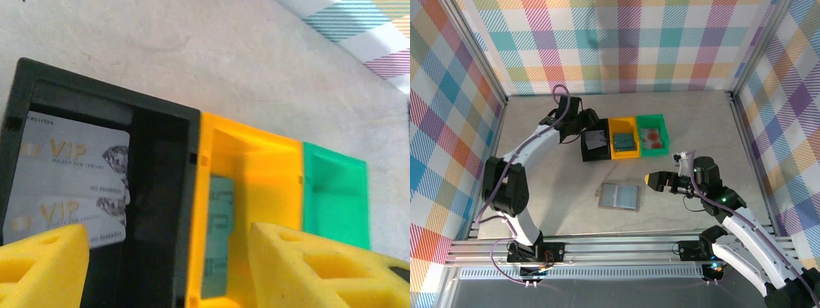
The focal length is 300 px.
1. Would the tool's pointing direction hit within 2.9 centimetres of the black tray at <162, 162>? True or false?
false
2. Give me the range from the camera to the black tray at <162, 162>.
21.9 centimetres
